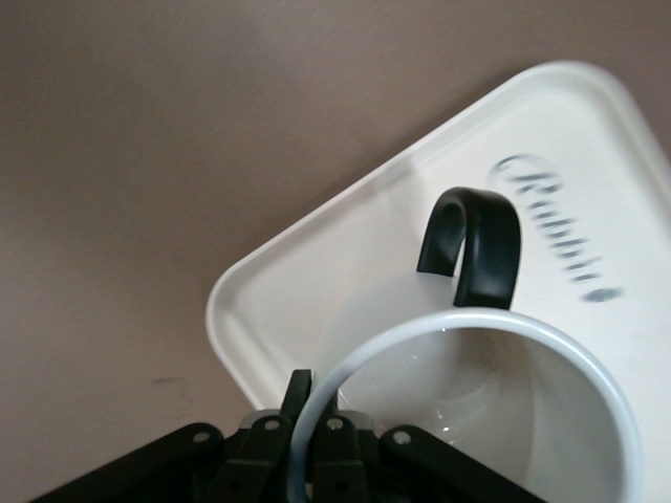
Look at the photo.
Measured from the camera, is the handle at (477, 253) farther than the tray at (316, 284)? Answer: No.
I want to know how far the spot at pixel (246, 149) is from the camera. Answer: 0.201 metres.
the depth at the spot at pixel (166, 335)? Answer: 0.218 metres.
What distance is the spot at pixel (17, 149) from the camera at? Answer: 0.210 metres.
What depth does the camera see the spot at pixel (114, 299) at? Answer: 0.218 metres.
How far does the camera sit from the spot at pixel (239, 467)? Answer: 0.091 metres.
Estimate the distance between the camera and the spot at pixel (494, 136). Answer: 0.187 metres.
How far does the handle at (477, 253) sit from the tray at (316, 284)? Answer: 0.111 metres.
